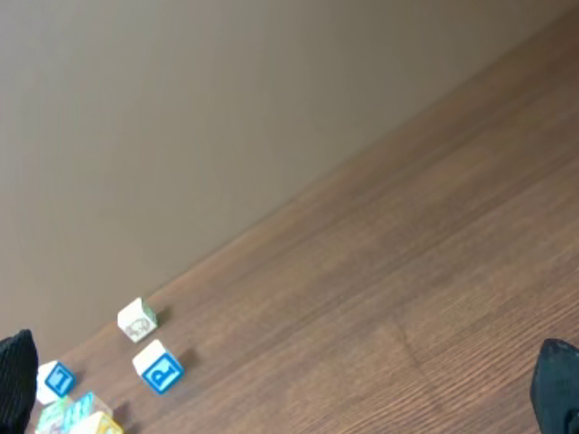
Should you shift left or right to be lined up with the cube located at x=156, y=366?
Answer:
left
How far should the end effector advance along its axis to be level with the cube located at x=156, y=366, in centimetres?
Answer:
26.8cm
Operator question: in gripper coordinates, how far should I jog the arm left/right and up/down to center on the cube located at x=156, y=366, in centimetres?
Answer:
left 11.4cm, then down 27.0cm
